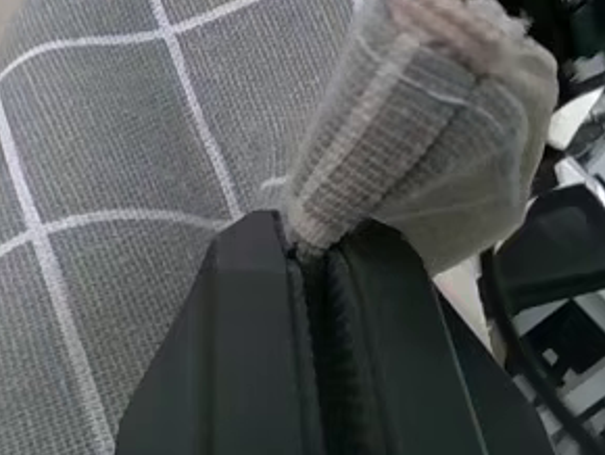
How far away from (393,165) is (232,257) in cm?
1.8

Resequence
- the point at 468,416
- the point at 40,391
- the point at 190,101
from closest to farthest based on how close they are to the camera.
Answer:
the point at 468,416
the point at 40,391
the point at 190,101

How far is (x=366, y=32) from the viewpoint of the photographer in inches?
3.01

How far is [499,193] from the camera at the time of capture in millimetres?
91

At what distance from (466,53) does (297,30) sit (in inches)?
2.68

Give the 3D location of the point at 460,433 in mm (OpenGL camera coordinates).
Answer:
(12, -15, -64)

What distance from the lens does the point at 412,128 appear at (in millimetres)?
77

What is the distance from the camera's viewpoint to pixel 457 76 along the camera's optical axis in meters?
0.075

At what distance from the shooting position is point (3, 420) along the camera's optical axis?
0.309 ft

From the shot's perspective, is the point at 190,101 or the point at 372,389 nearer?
the point at 372,389

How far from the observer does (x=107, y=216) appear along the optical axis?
0.375 ft

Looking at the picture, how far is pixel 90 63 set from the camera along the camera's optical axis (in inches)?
5.28

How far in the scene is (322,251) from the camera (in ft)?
0.262

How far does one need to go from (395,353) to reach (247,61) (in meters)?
0.079

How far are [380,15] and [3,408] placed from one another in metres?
0.062

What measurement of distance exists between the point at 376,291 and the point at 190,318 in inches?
0.64

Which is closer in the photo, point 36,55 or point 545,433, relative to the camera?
point 545,433

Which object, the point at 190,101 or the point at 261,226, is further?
the point at 190,101

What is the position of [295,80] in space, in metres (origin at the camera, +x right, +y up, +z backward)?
(-0.001, 0.024, -0.135)

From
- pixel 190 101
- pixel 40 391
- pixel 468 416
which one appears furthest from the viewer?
pixel 190 101

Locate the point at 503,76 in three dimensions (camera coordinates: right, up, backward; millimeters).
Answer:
(19, 14, -77)

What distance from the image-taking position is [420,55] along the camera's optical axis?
74 millimetres

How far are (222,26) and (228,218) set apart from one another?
3.7 cm
